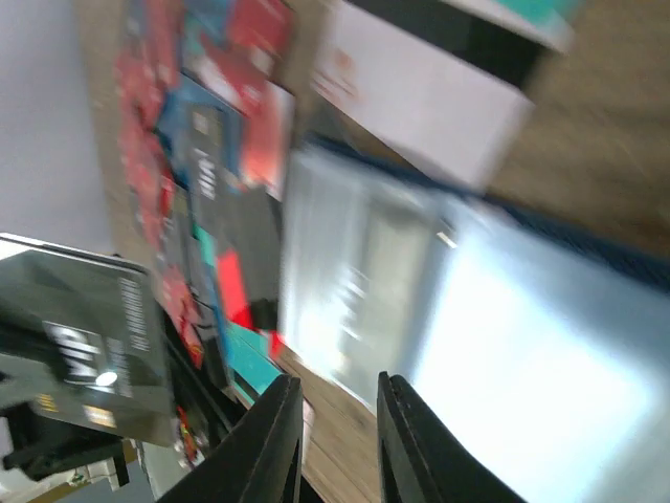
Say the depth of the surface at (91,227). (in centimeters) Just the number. 63.2
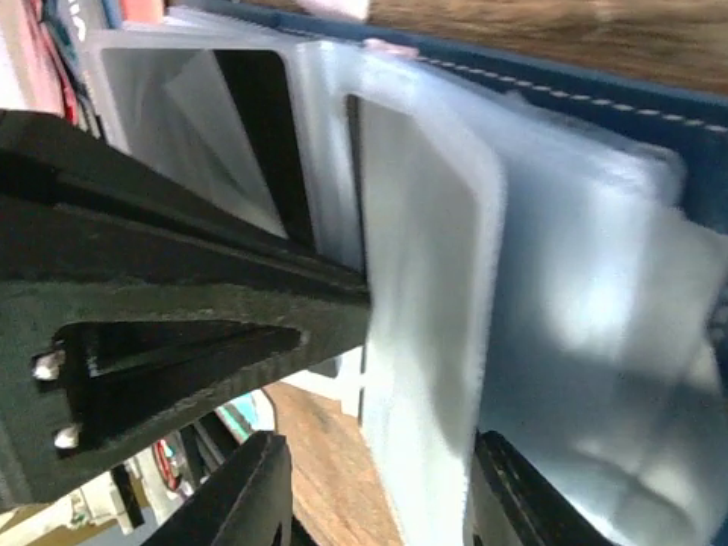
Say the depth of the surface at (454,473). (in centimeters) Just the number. 10.4
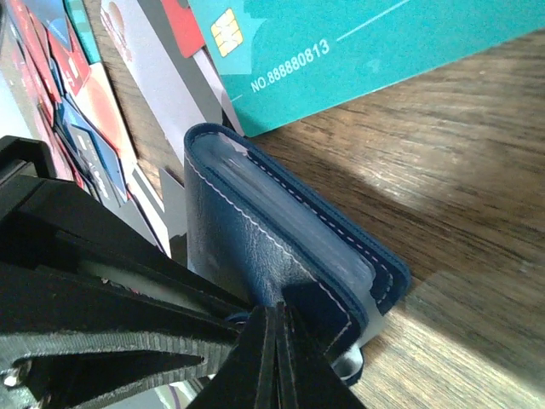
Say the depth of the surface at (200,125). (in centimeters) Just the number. 10.2
